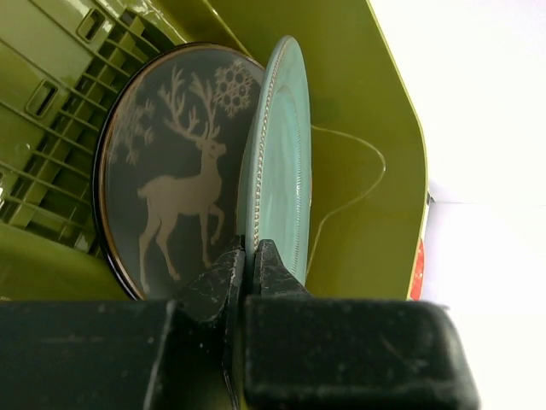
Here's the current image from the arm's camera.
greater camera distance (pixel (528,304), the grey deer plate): Pixel (528,304)
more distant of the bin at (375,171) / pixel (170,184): The bin at (375,171)
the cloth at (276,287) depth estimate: Not in this picture
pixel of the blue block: Not visible
